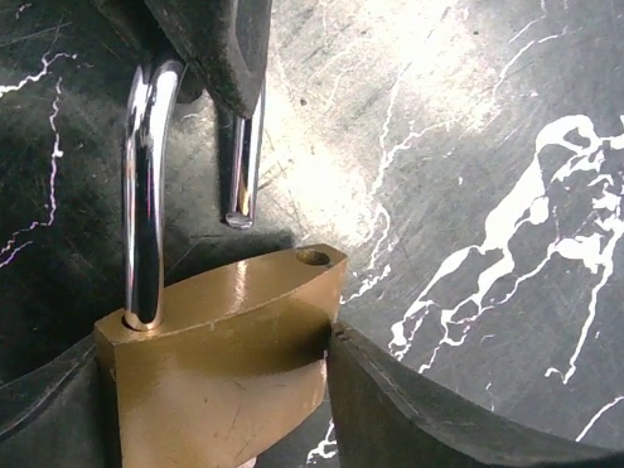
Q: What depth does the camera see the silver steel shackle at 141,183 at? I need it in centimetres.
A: 9.9 cm
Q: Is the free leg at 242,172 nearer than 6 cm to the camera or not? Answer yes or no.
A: no
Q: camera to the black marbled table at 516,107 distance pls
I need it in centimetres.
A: 17.5 cm
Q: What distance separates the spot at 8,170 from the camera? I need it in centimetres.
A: 12.9 cm
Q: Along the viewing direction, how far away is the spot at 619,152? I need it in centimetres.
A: 19.1 cm
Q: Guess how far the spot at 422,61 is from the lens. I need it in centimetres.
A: 16.2 cm
